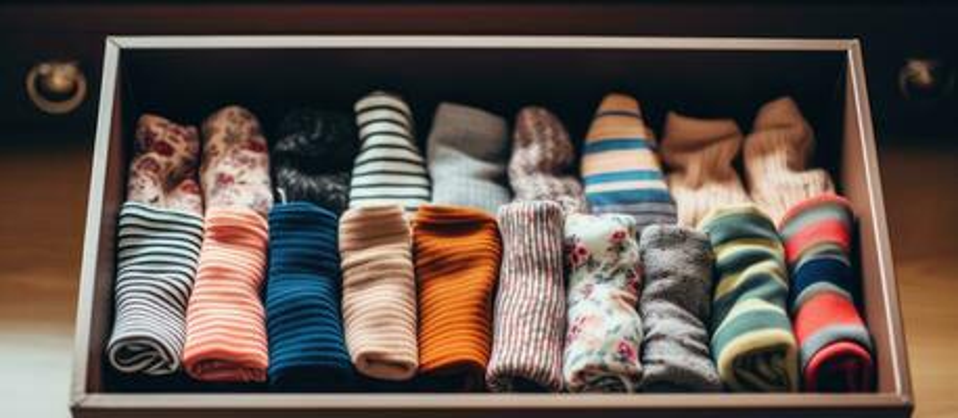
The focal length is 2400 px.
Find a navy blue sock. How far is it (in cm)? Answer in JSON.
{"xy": [306, 302], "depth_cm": 155.4}
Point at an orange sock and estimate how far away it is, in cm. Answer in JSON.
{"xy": [454, 295], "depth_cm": 157.2}
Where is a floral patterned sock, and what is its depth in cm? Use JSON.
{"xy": [603, 304], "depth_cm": 155.8}
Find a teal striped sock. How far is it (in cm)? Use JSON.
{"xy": [749, 302], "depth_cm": 155.7}
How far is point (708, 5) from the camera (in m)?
1.76
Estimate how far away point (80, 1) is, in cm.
176.8
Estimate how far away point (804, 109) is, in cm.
172.1
